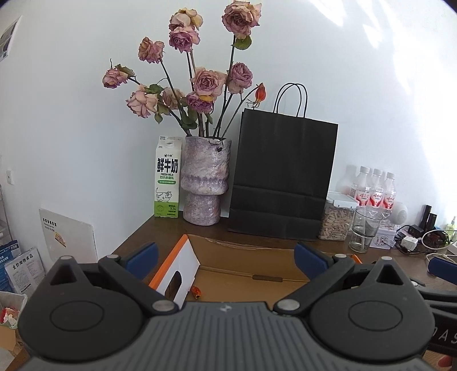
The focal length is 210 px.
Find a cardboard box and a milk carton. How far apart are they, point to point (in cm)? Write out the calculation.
Cardboard box: at (227, 272), depth ≈ 38.6 cm
Milk carton: at (167, 152), depth ≈ 56.4 cm
Offset across the image ≈ 30.8 cm
Depth offset = 56.4 − 38.6 = 17.8 cm
Straight-line distance = √(offset across the image² + depth offset²) = √(30.8² + 17.8²) = 35.6 cm
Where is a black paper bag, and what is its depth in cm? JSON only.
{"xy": [284, 160], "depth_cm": 52.8}
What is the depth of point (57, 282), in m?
0.064
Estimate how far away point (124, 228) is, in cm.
75.3
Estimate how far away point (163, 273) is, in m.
0.268
